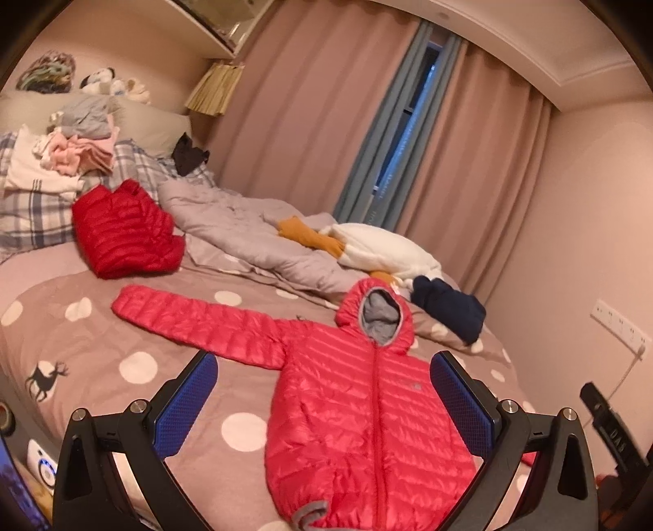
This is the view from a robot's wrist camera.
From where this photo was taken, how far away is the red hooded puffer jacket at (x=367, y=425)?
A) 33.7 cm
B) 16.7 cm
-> A) 33.7 cm
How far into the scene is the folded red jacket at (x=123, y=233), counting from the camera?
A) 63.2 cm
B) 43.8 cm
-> B) 43.8 cm
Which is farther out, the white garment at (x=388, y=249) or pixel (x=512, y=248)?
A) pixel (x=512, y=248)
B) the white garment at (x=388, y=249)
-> A) pixel (x=512, y=248)
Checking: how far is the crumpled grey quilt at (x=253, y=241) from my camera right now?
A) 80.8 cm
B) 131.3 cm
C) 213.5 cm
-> A) 80.8 cm
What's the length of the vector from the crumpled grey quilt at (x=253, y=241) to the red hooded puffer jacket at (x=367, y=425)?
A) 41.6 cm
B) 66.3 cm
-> B) 66.3 cm
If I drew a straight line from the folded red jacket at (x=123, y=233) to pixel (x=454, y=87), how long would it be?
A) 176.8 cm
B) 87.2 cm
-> A) 176.8 cm
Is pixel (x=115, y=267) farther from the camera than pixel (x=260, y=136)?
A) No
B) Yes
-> A) No
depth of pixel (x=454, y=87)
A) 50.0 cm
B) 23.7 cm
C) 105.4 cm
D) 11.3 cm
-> C) 105.4 cm
